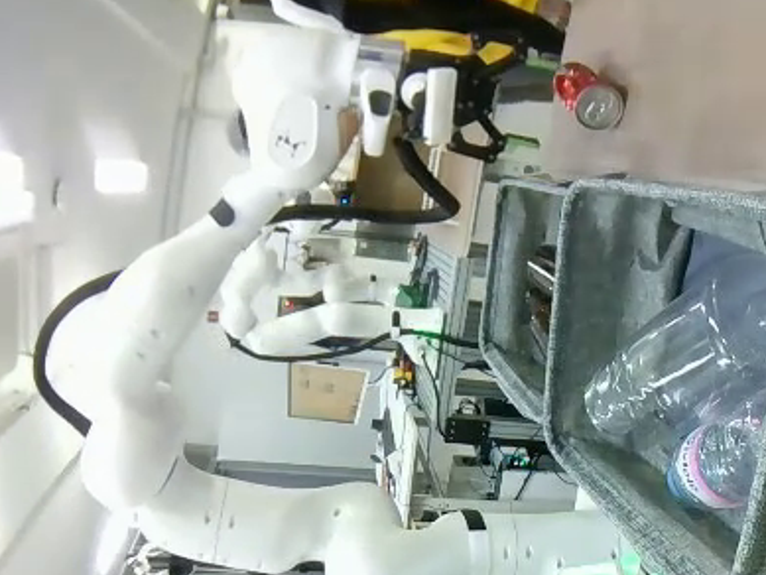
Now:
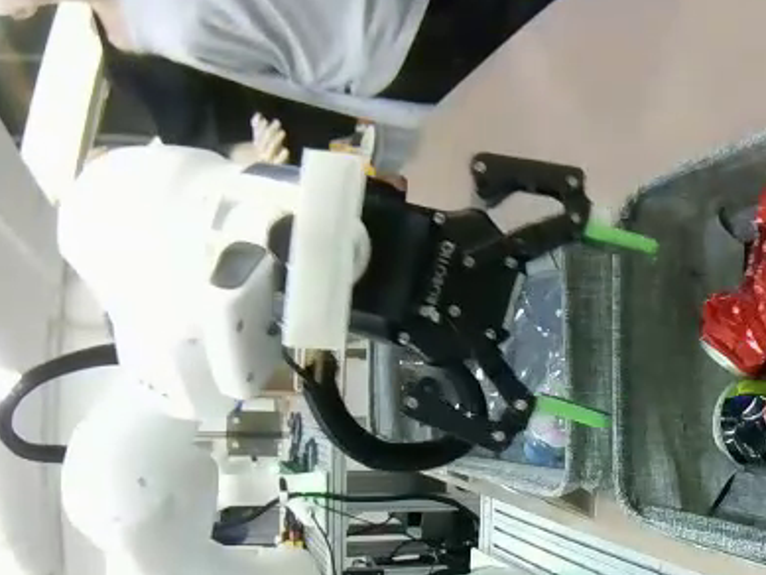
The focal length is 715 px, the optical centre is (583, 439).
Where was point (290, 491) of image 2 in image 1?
[403, 327]
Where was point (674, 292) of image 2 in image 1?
out of view
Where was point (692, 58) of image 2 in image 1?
out of view
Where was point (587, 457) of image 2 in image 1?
out of view
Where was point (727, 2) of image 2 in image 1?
out of view
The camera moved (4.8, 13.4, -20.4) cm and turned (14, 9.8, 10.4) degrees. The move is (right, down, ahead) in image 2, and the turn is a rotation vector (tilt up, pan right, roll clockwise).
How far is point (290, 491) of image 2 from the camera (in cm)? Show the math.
Match in image 1: (403, 327)
Lens distortion: too large to triangulate
Estimated depth ≈ 233.9 cm
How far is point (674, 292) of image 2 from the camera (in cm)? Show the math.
Match in image 1: out of view, so can't triangulate
Estimated depth ≈ 49.3 cm
